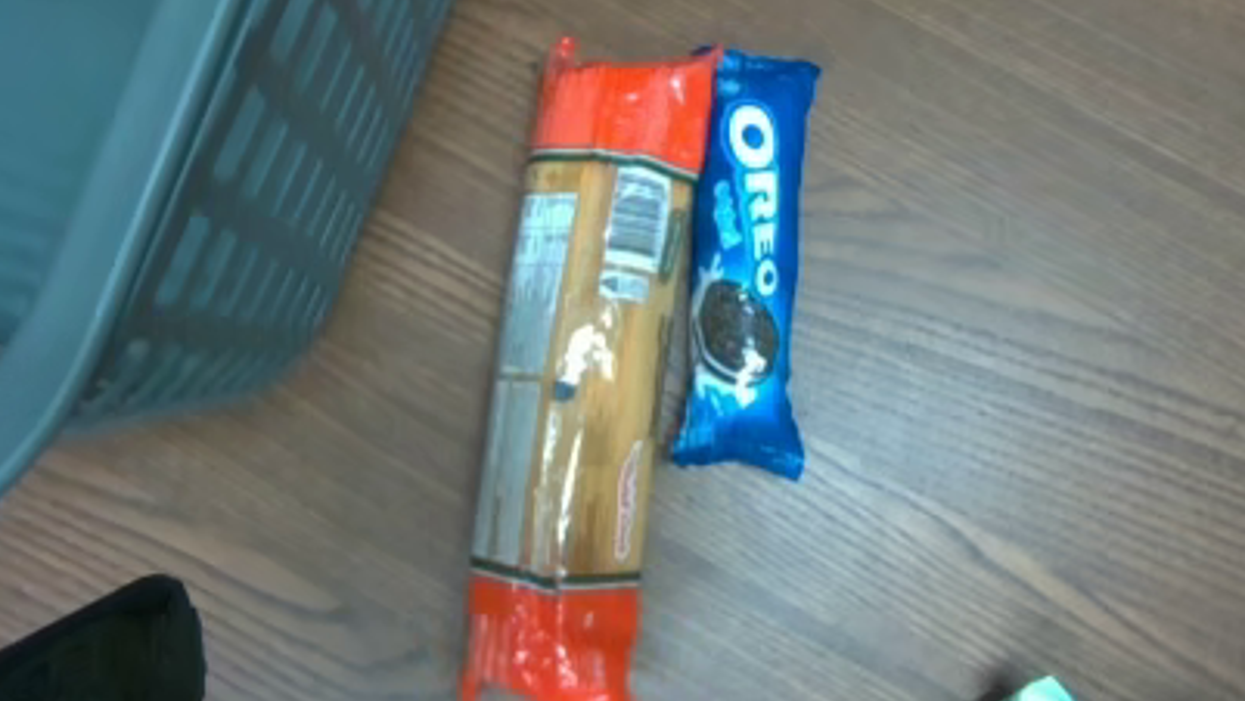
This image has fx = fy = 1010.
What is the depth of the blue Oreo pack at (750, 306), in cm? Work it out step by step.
Actual size ≈ 18.3 cm
Edge pixels: (738, 459), (771, 60)
Size in pixels = sqrt((771 - 738)^2 + (459 - 60)^2) = 400 px
Distance = focal length * actual size / size in pixels = 1010 * 18.3 / 400 = 46.2 cm
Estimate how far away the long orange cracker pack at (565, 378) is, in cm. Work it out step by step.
Actual size ≈ 7.1 cm
Edge pixels: (496, 372), (660, 388)
Size in pixels = sqrt((660 - 496)^2 + (388 - 372)^2) = 165 px
Distance = focal length * actual size / size in pixels = 1010 * 7.1 / 165 = 43.5 cm
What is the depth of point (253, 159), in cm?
28.2
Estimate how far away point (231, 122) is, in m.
0.258
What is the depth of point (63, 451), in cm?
44.9
